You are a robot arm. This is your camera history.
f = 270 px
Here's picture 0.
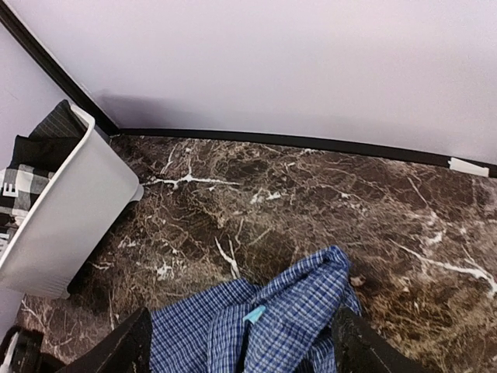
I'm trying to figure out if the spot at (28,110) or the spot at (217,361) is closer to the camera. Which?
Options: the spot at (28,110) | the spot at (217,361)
the spot at (217,361)

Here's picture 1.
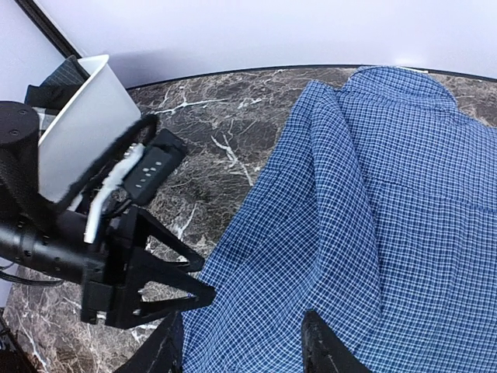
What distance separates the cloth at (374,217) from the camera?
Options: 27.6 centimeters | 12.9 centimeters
27.6 centimeters

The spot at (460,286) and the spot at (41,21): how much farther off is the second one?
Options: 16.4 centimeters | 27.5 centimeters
27.5 centimeters

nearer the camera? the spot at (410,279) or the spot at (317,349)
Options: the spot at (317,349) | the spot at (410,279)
the spot at (317,349)

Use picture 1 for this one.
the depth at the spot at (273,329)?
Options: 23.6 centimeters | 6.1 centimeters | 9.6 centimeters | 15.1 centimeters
23.6 centimeters

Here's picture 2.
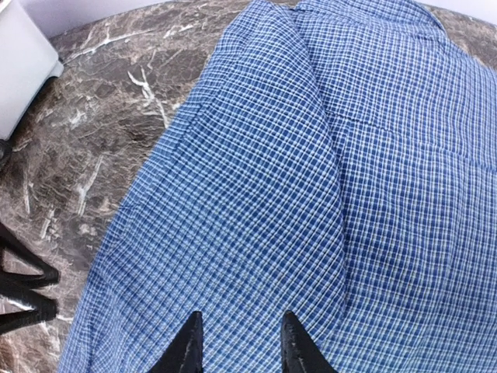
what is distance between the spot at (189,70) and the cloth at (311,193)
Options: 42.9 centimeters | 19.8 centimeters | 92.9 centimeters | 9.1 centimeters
19.8 centimeters

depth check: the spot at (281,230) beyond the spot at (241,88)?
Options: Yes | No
No

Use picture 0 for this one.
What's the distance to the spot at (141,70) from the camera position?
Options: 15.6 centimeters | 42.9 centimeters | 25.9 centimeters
42.9 centimeters

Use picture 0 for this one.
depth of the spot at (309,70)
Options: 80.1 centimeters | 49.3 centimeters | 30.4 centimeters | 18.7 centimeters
30.4 centimeters

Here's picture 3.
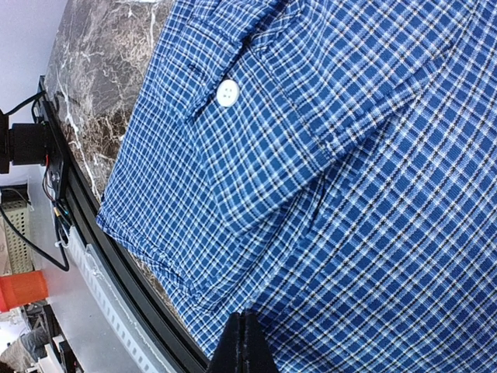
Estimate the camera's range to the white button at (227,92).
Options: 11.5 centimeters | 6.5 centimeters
11.5 centimeters

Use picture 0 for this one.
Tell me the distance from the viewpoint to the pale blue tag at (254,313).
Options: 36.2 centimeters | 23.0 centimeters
23.0 centimeters

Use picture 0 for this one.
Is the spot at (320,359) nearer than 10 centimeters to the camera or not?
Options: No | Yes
No

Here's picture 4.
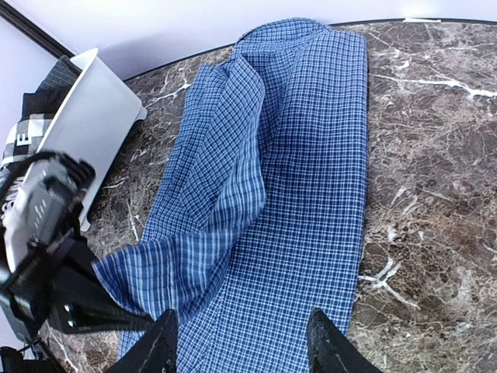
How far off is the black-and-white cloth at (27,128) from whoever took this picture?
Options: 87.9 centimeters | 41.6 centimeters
41.6 centimeters

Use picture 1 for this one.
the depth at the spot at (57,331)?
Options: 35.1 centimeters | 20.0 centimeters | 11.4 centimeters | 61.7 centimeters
35.1 centimeters

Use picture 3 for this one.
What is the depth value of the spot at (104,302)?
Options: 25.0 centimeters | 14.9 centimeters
25.0 centimeters

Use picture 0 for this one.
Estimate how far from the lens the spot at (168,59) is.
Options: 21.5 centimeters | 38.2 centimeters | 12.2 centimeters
38.2 centimeters

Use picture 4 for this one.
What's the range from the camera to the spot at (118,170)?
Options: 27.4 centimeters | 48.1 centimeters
48.1 centimeters

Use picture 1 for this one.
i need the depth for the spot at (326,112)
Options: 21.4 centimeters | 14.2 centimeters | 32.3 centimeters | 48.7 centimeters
32.3 centimeters

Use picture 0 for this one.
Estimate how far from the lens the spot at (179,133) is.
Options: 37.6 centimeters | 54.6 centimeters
54.6 centimeters

